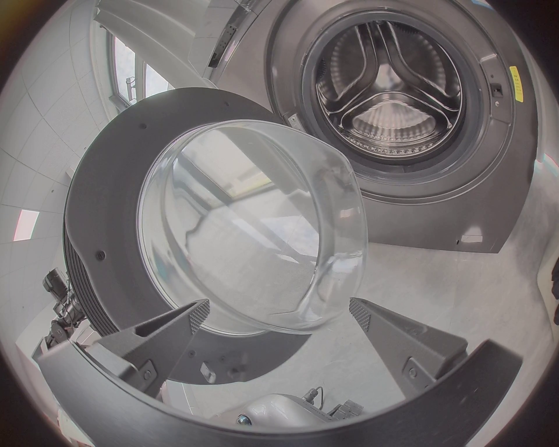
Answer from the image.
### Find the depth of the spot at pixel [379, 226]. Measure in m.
0.416 m

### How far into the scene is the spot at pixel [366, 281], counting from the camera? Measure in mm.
470 mm

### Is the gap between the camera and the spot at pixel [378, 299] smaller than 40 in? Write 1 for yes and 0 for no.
1

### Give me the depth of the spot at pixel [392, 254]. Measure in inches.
17.9 in

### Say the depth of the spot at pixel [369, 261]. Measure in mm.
504 mm

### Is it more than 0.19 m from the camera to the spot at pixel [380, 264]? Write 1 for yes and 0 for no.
1

